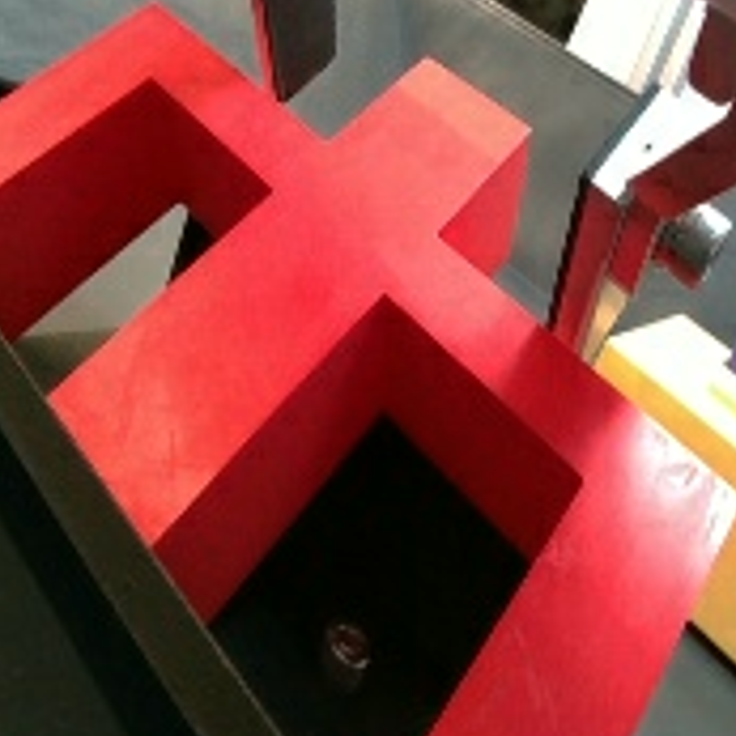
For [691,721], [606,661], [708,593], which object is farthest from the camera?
[708,593]

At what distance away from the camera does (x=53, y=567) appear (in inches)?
5.18

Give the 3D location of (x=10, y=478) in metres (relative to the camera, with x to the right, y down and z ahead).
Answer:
(-0.075, 0.017, 0.142)

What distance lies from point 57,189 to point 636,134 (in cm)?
12.0

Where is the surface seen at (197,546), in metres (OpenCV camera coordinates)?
(-0.027, 0.022, 0.109)

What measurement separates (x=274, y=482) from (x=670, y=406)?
0.571ft

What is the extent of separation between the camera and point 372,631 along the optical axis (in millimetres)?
149

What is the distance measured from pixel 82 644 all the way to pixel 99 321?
9.7 centimetres

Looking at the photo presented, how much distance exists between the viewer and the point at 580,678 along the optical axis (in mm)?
91

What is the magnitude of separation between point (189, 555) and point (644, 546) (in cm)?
7.0

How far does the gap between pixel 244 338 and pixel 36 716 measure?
0.056 m

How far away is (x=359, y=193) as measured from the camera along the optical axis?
13.4cm

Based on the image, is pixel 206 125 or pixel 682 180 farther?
pixel 206 125

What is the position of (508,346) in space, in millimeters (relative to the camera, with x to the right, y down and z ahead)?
(25, -3, 117)

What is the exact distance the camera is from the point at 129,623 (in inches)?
3.31

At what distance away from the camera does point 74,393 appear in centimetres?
11.2

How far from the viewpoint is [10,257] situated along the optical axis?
14.5cm

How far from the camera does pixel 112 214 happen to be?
0.528 ft

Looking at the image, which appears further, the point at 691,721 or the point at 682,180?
the point at 691,721

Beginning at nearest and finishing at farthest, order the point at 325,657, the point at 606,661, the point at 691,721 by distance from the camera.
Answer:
1. the point at 606,661
2. the point at 325,657
3. the point at 691,721

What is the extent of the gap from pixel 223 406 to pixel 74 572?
0.048 metres

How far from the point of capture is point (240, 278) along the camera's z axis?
123 mm

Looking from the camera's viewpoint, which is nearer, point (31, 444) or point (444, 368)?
point (31, 444)
